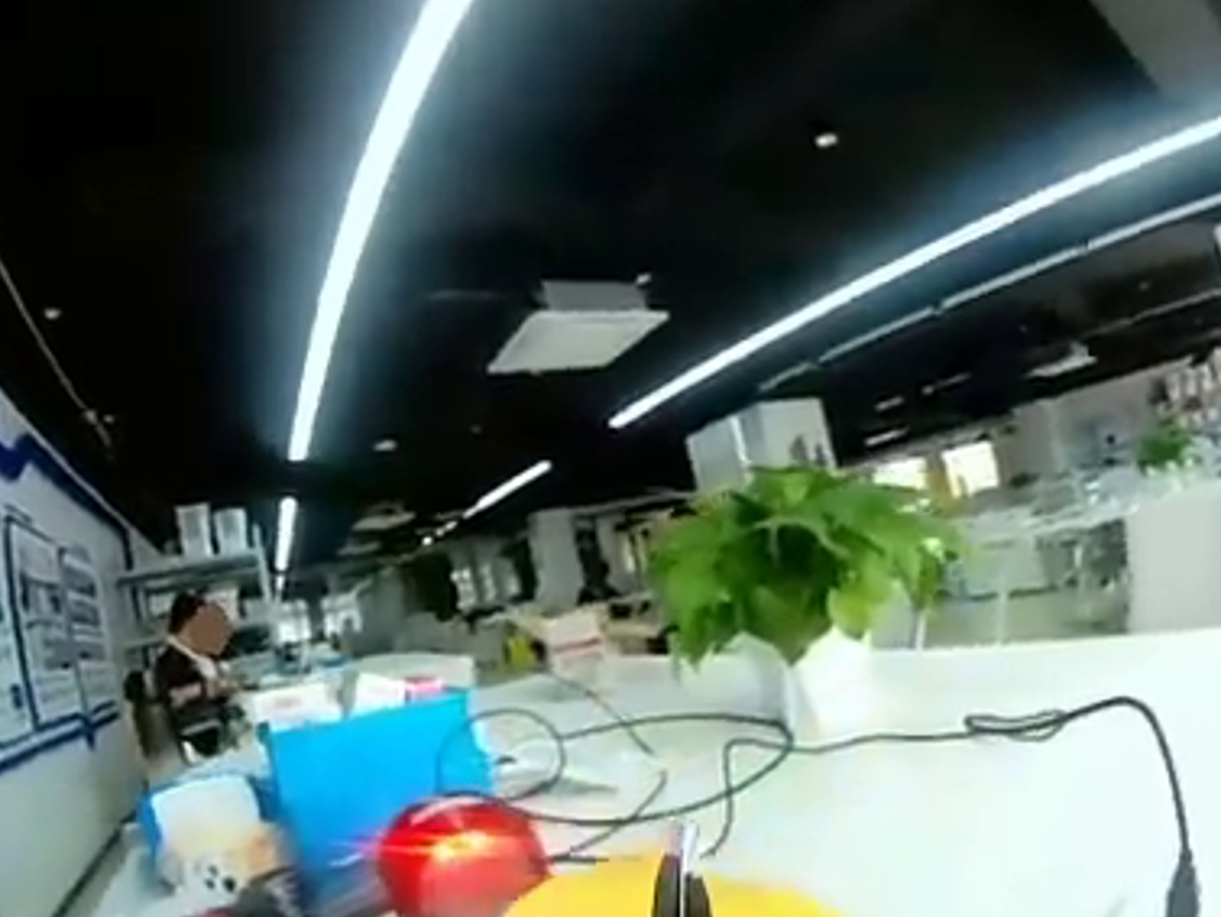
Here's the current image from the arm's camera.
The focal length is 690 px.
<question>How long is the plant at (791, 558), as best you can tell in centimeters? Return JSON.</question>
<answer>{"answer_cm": 29.2}</answer>
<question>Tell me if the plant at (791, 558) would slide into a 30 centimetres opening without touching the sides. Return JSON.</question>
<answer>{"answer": true}</answer>
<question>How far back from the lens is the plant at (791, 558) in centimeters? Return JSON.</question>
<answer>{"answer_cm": 70.6}</answer>
